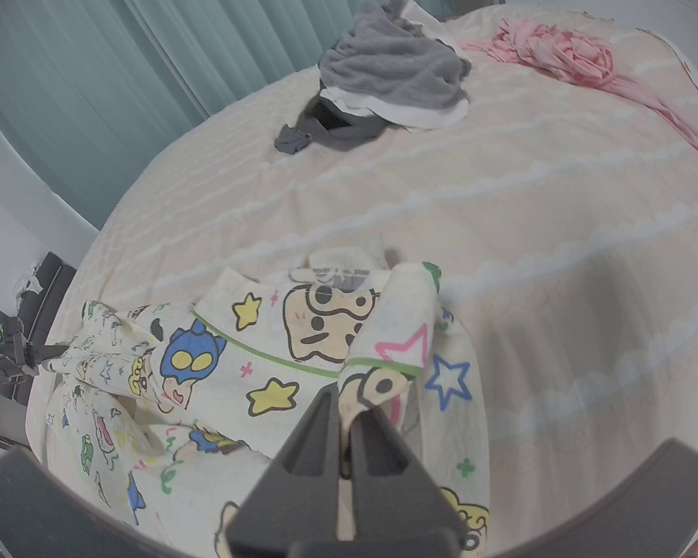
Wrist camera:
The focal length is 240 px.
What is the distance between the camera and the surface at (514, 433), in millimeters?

87

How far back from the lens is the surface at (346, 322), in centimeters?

11.7

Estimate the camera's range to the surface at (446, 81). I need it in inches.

8.0

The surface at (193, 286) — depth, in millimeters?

212

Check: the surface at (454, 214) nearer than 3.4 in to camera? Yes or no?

no

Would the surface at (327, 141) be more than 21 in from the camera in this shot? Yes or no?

no

